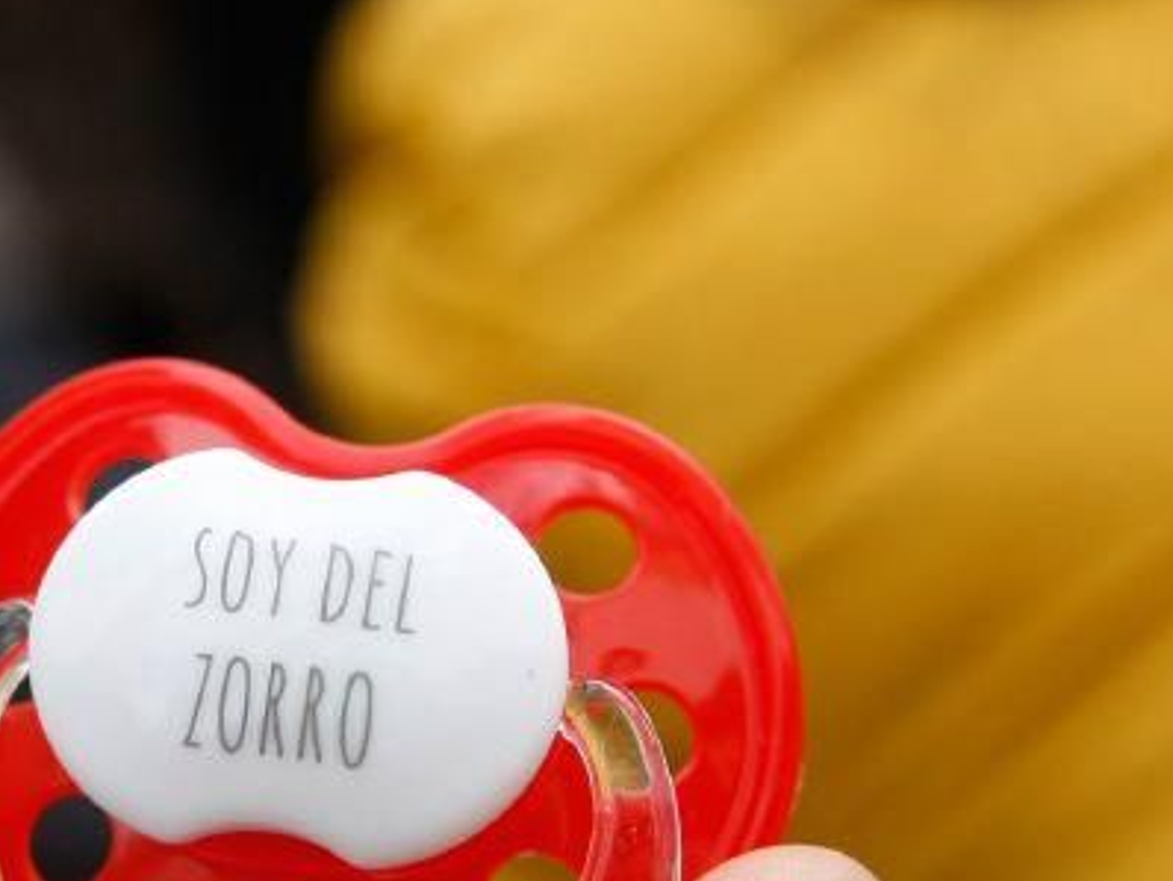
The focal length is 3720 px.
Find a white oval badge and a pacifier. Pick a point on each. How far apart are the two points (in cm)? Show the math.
White oval badge: at (296, 658), depth ≈ 17.3 cm
Pacifier: at (322, 749), depth ≈ 17.3 cm
Offset in the image plane ≈ 0.4 cm
Depth offset = 17.3 − 17.3 = 0.0 cm
Total distance = √(offset in the image plane² + depth offset²) = √(0.4² + 0.0²) = 0.4 cm
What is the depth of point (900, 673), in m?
0.23
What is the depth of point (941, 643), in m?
0.23
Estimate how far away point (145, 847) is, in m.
0.18
